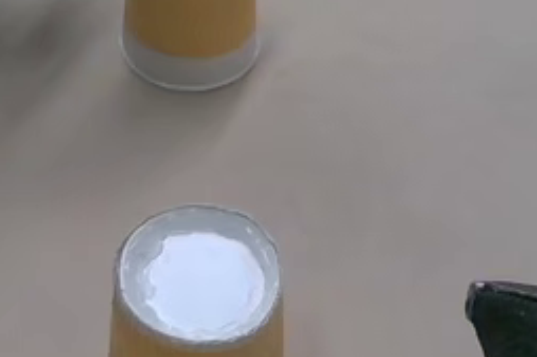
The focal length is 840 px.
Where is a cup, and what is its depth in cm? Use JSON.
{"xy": [197, 315], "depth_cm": 23.8}
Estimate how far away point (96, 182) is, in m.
0.368
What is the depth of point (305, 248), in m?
0.348
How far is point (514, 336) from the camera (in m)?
0.093
